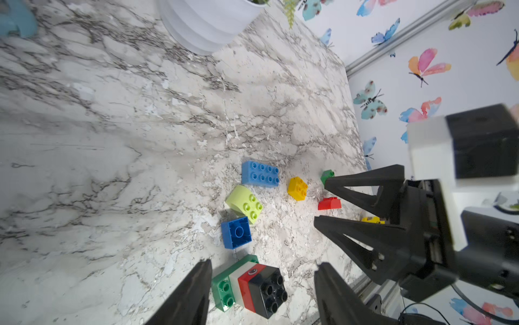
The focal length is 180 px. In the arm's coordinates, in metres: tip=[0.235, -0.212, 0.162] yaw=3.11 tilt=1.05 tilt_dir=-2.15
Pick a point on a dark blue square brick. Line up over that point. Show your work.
Dark blue square brick: pixel (236, 233)
Where the gripper would land: (169, 253)
Offset right in the image ≈ 0.078 m
Offset up in the image ≈ 0.020 m
Image right, in the arm's axes = (cos(yaw), sin(yaw)) = (cos(3.11), sin(3.11)) = (-1.000, 0.032)
Image up, in the arm's axes = (-sin(yaw), cos(yaw)) = (-0.032, -1.000)
Move = offset right * image right + offset up * image up = 0.078 * (-1.000, 0.032) + 0.020 * (-0.032, -1.000) = (-0.079, -0.018) m
Goal = tip + move = (0.235, -0.212) + (-0.079, -0.018) = (0.156, -0.230) m
Length of the move = sqrt((-0.079)^2 + (-0.018)^2) = 0.081 m
Lined up before the move (within 0.02 m)? 0.081 >= 0.02, so no
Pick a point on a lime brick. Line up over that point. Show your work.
Lime brick: pixel (244, 202)
Where the gripper would land: (169, 253)
Offset right in the image ≈ 0.083 m
Offset up in the image ≈ 0.059 m
Image right, in the arm's axes = (cos(yaw), sin(yaw)) = (cos(3.11), sin(3.11)) = (-1.000, 0.032)
Image up, in the arm's axes = (-sin(yaw), cos(yaw)) = (-0.032, -1.000)
Move = offset right * image right + offset up * image up = 0.083 * (-1.000, 0.032) + 0.059 * (-0.032, -1.000) = (-0.085, -0.056) m
Goal = tip + move = (0.235, -0.212) + (-0.085, -0.056) = (0.150, -0.268) m
Length of the move = sqrt((-0.085)^2 + (-0.056)^2) = 0.102 m
Lined up before the move (within 0.02 m)? 0.102 >= 0.02, so no
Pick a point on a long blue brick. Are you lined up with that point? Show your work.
Long blue brick: pixel (260, 174)
Where the gripper would land: (169, 253)
Offset right in the image ≈ 0.112 m
Offset up in the image ≈ 0.104 m
Image right, in the arm's axes = (cos(yaw), sin(yaw)) = (cos(3.11), sin(3.11)) = (-1.000, 0.032)
Image up, in the arm's axes = (-sin(yaw), cos(yaw)) = (-0.032, -1.000)
Move = offset right * image right + offset up * image up = 0.112 * (-1.000, 0.032) + 0.104 * (-0.032, -1.000) = (-0.115, -0.100) m
Goal = tip + move = (0.235, -0.212) + (-0.115, -0.100) = (0.120, -0.312) m
Length of the move = sqrt((-0.115)^2 + (-0.100)^2) = 0.152 m
Lined up (within 0.02 m)? 0.152 >= 0.02, so no
